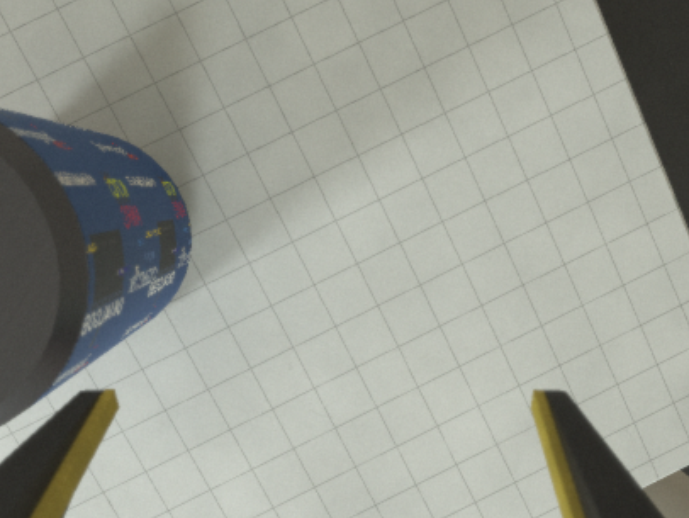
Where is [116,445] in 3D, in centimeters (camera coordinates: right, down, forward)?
(-8.6, 7.1, 25.3)

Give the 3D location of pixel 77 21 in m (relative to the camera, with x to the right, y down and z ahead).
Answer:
(-0.092, -0.082, 0.237)

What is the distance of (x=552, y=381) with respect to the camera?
9.97 inches

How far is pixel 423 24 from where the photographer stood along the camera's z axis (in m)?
0.238

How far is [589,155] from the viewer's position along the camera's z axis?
24.4 cm

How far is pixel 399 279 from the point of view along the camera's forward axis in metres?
0.248

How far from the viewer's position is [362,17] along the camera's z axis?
0.780 feet

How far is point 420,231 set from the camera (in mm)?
246

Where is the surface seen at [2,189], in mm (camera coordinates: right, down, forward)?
(-66, -13, 134)

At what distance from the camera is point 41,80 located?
238 mm

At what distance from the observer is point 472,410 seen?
25.4cm

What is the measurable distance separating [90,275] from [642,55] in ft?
3.812

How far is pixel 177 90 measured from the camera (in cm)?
24.0
